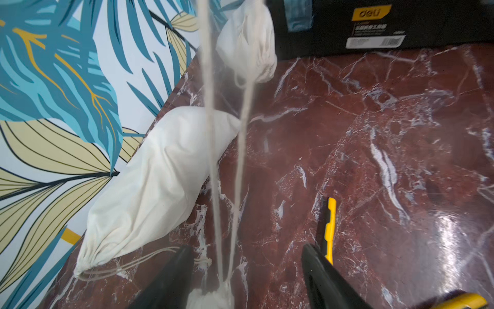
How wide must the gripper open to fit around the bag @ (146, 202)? 4.5 inches
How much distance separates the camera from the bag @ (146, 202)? 8.9 inches
